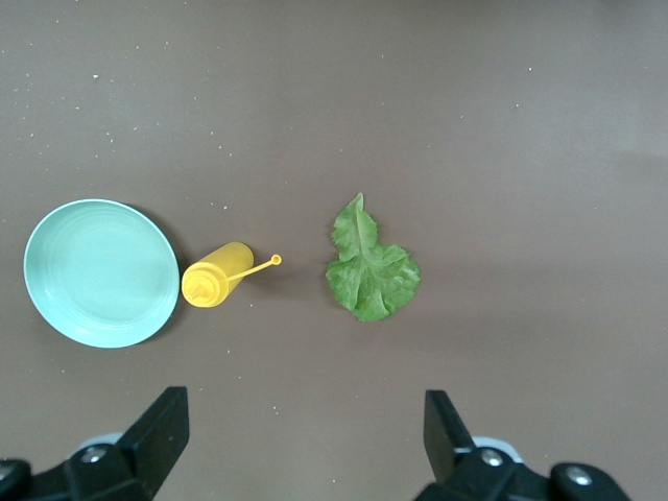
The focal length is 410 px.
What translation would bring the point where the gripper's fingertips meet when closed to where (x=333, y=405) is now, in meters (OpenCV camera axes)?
(0.006, 0.162, 0.420)

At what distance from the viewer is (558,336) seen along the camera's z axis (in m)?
0.569

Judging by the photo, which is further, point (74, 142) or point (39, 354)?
point (39, 354)

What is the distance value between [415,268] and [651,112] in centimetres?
36.4

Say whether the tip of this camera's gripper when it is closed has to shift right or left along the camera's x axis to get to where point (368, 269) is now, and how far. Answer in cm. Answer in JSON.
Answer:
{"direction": "right", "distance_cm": 5.4}

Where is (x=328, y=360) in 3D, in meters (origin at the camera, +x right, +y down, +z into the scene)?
(-0.012, 0.153, 0.571)

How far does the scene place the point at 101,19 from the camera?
0.487 metres

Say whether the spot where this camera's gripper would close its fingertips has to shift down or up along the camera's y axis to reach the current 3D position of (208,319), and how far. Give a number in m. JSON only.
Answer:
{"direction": "down", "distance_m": 0.034}

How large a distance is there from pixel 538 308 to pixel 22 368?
73.2 centimetres

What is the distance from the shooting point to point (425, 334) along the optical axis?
0.566m

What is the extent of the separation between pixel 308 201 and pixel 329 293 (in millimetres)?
128

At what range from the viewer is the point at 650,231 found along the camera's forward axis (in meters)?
0.545

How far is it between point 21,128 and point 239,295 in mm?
347

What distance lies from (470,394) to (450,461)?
0.516 m

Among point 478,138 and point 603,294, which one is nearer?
point 478,138

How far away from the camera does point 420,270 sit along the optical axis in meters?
0.550

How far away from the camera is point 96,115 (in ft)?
1.661

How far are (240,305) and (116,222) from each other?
0.194 metres

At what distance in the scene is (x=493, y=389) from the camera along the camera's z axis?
1.910 ft

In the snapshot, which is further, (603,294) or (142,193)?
(603,294)

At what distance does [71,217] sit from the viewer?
51.6 centimetres

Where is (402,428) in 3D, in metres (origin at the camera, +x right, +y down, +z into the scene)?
(0.097, 0.259, 0.592)

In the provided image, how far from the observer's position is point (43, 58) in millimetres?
494

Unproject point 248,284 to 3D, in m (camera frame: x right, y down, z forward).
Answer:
(-0.119, 0.044, 0.549)

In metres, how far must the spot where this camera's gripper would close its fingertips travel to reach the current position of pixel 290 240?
0.387
